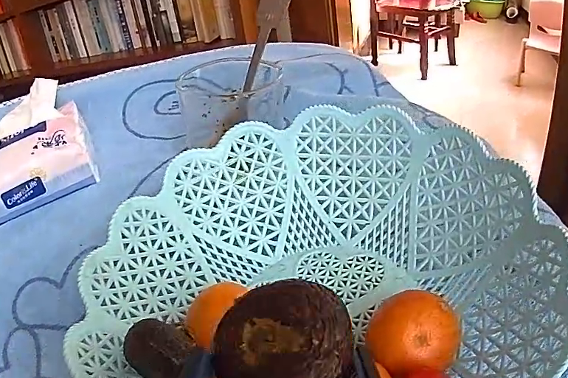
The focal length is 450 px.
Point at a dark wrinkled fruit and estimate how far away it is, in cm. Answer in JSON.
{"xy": [282, 343], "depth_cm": 11.1}
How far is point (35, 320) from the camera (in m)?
0.25
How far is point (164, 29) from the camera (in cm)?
120.9
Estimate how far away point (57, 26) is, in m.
1.29
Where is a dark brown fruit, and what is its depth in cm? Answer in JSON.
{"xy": [156, 347], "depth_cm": 17.2}
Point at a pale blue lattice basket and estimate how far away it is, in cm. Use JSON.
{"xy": [373, 207], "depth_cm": 24.6}
